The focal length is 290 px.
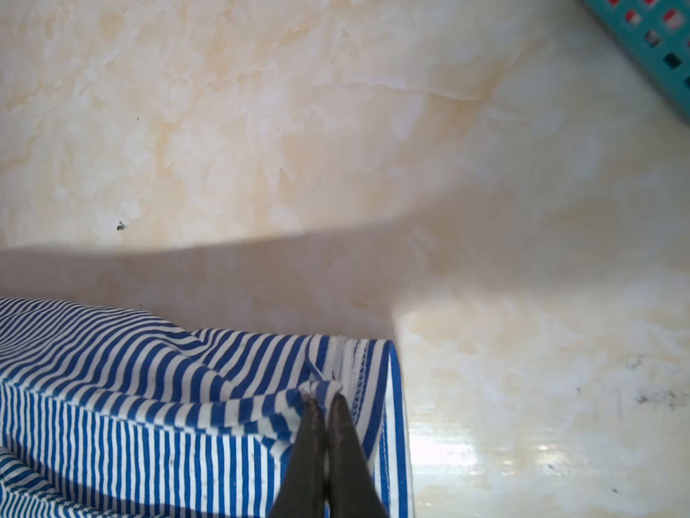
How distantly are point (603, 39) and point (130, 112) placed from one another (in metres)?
0.287

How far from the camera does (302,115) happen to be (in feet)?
0.560

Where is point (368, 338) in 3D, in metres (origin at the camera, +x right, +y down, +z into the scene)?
(0.012, 0.041, 0.165)

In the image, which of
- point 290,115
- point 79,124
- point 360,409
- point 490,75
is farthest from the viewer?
point 79,124

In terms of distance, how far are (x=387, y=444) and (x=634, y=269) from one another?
13.7cm

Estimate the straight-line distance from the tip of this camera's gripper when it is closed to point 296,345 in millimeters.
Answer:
71

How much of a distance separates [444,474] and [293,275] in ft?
0.419

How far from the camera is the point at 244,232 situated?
0.601 ft

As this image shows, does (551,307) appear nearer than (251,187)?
Yes

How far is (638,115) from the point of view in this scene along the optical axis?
0.133 metres

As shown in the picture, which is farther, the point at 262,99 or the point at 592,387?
the point at 262,99

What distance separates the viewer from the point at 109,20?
20.8cm

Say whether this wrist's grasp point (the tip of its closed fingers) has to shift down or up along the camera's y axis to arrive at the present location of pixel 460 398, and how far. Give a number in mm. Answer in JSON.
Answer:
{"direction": "down", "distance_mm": 19}

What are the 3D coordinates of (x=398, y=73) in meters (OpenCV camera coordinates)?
(0.029, -0.095, 0.156)

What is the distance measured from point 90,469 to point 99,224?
17.7 centimetres

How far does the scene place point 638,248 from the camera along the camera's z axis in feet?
0.442

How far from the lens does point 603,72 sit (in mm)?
135

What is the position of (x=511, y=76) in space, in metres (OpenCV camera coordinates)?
(0.081, -0.083, 0.144)

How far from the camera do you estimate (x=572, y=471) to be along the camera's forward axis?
144mm

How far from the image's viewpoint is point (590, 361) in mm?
141

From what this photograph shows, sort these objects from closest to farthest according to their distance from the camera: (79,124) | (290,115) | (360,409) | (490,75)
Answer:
1. (360,409)
2. (490,75)
3. (290,115)
4. (79,124)

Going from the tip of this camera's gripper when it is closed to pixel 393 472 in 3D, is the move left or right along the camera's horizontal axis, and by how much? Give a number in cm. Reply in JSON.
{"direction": "right", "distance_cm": 3.2}

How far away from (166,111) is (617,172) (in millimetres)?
263

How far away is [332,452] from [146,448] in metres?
0.201

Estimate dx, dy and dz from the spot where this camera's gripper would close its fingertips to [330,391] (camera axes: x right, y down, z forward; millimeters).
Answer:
(2, -5, 4)

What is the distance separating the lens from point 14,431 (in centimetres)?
23.7
